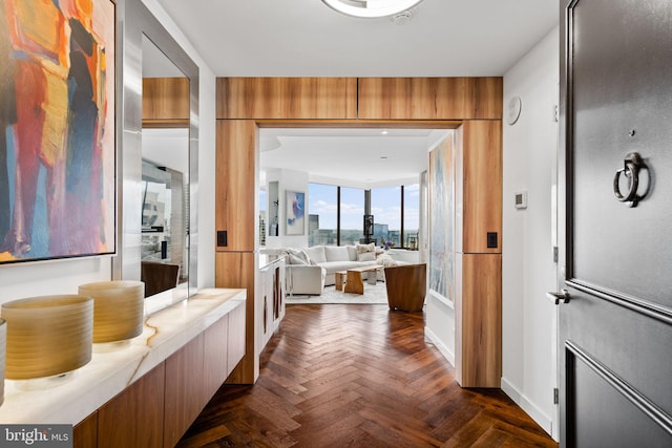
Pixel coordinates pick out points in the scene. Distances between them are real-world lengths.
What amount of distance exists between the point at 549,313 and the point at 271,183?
258 inches

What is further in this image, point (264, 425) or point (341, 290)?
point (341, 290)

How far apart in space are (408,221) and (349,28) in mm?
7605

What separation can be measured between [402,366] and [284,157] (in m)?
4.68

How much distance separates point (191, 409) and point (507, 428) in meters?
1.90

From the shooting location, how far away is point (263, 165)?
7383mm

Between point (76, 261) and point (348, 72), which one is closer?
point (76, 261)

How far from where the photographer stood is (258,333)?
294 cm

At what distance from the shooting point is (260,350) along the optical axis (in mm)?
3162

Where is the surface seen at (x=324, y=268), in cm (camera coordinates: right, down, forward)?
(-24, 94, 733)

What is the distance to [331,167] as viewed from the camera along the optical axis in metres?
7.61

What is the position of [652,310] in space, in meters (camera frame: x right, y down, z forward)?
(0.72, 0.20, 0.79)

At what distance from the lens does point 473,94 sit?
271cm

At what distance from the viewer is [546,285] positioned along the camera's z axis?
7.14ft

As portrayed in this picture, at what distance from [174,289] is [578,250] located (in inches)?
78.1

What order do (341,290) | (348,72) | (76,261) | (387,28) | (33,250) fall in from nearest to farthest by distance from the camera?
(33,250) → (76,261) → (387,28) → (348,72) → (341,290)

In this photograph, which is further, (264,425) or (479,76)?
(479,76)

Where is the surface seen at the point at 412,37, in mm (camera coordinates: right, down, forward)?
(475, -1166, 2143)

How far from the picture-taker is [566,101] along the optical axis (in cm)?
121

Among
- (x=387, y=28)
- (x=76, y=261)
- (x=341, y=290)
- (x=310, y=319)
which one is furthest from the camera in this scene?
(x=341, y=290)

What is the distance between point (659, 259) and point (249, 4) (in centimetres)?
204

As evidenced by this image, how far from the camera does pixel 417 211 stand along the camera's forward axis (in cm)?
894

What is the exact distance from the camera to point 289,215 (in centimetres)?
796
